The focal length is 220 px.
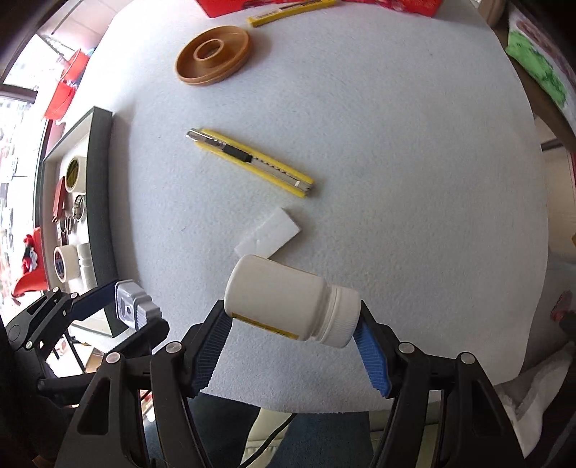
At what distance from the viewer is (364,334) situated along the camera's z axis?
0.092 metres

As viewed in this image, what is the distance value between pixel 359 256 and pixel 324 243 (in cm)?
2.9

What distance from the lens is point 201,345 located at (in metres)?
0.077

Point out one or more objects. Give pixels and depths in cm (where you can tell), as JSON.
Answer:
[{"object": "yellow utility knife", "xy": [248, 162], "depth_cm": 16.4}, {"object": "brown spool", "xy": [212, 54]}, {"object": "white block", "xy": [268, 234], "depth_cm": 17.5}, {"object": "white bottle", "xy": [288, 306], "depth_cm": 9.2}]

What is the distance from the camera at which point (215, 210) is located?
18.0 cm

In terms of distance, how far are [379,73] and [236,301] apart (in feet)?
0.699

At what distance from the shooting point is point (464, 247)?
0.153 m

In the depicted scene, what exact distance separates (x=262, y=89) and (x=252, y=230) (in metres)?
0.127

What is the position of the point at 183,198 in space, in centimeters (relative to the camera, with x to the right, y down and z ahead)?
(-9.7, -4.3, 18.3)

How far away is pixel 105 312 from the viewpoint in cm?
16.9

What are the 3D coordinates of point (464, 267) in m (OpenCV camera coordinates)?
(0.158, 0.019, 0.155)

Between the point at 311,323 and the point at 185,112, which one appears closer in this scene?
the point at 311,323

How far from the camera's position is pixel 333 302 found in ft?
0.313

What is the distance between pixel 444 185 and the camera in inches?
5.88

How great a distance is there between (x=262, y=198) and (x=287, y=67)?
126 mm

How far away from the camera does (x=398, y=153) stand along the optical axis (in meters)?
0.152

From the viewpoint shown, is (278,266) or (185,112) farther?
(185,112)

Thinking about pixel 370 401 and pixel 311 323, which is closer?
pixel 311 323
